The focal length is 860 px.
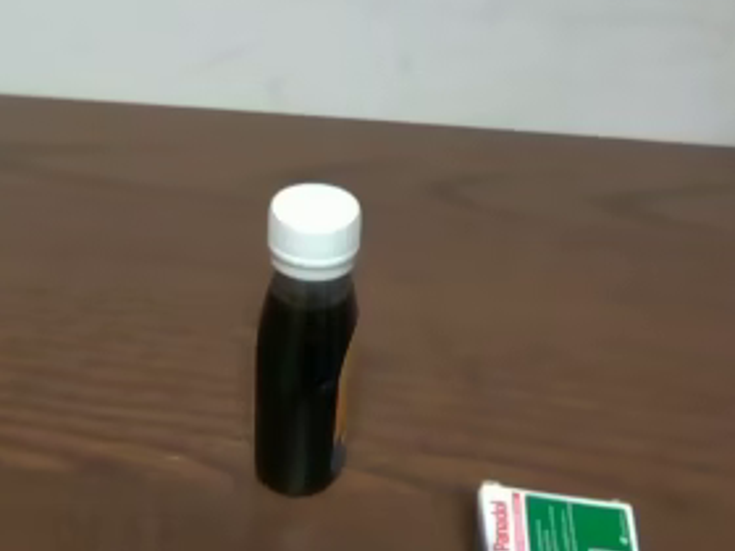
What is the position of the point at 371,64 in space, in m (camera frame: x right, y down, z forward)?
(0.002, -0.149, 0.597)

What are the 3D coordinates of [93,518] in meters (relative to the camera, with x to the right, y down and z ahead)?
(-0.098, 0.087, 0.304)

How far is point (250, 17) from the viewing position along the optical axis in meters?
0.58

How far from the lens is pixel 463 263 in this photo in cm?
46.5

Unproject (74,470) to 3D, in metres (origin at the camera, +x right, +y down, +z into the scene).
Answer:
(-0.111, 0.074, 0.323)

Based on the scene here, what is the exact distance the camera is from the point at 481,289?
447mm

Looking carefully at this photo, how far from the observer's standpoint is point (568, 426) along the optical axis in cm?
36.4

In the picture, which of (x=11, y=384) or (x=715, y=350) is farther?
(x=715, y=350)

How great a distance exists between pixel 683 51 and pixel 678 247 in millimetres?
171

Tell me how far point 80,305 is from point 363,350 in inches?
5.48

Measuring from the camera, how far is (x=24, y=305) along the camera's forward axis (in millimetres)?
407

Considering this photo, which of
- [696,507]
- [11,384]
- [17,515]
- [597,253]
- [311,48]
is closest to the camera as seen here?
[17,515]

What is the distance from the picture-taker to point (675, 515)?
1.068 ft

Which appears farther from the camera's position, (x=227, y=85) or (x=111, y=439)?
(x=227, y=85)

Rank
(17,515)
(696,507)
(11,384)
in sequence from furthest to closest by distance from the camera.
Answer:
(11,384) > (696,507) > (17,515)

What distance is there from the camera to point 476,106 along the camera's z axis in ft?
2.01

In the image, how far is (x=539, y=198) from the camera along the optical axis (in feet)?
1.76

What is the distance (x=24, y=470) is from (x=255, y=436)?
8.9cm

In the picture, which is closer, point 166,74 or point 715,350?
point 715,350

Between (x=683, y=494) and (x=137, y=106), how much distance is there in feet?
1.50

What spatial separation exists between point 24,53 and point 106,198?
6.93 inches

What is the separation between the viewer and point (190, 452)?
335mm

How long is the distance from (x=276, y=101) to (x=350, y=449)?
1.118ft
